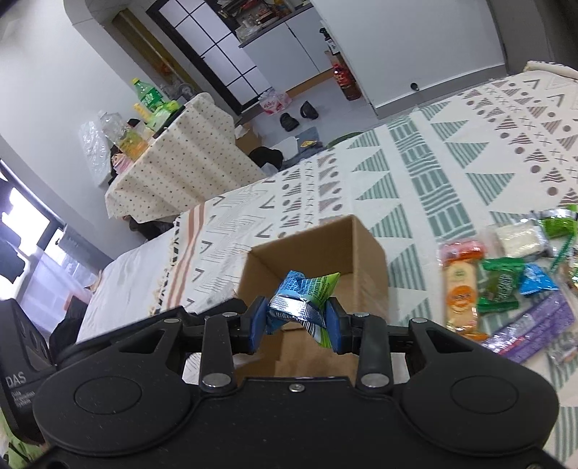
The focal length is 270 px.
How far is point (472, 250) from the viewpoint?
255 millimetres

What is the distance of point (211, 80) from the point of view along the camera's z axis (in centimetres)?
277.5

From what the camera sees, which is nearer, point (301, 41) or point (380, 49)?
point (380, 49)

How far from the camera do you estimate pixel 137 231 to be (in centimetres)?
149.1

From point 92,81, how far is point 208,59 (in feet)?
5.980

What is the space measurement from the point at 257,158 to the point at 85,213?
1.154m

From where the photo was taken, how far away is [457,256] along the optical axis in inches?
10.48

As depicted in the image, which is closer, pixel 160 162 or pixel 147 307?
pixel 147 307

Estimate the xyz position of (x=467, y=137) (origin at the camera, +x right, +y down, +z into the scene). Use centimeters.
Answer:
(29.2, -17.1, 36.8)

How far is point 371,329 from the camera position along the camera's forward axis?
8.5 cm

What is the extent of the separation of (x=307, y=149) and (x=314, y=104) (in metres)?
0.696

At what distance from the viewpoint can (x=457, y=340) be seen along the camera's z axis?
70 mm

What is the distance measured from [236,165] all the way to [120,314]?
0.659m

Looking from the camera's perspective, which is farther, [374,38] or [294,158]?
[294,158]

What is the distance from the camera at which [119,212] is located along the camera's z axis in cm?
85.4

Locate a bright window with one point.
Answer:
(22,217)

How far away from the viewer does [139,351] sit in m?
0.069

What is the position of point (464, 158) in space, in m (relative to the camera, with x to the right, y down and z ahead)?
(0.264, -0.123, 0.351)
